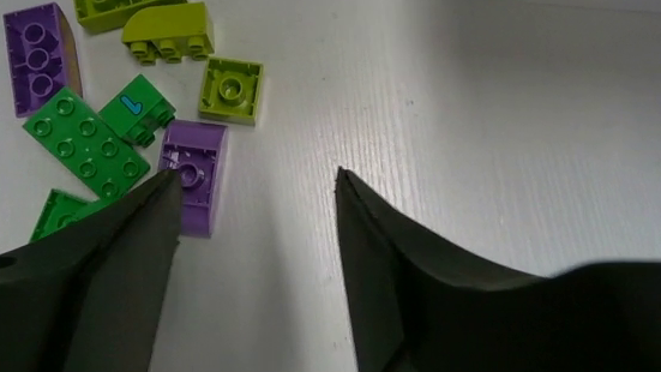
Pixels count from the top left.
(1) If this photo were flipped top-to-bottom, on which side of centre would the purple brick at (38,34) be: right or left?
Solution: left
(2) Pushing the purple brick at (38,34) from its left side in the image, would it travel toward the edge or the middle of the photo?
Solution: the middle
